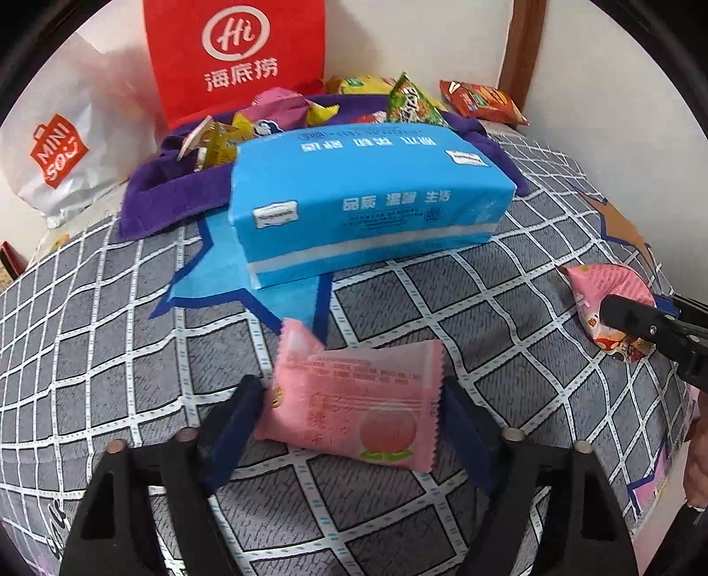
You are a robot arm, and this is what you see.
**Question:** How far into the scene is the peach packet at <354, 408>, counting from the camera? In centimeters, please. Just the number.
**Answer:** 9.6

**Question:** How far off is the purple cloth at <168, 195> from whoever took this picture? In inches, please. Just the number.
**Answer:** 6.1

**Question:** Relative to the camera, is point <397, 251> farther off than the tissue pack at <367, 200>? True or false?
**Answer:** True

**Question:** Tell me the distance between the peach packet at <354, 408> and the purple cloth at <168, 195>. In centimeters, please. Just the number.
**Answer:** 18.7

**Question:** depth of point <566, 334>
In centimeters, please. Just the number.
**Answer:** 12.9

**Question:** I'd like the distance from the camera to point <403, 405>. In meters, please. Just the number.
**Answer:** 0.095

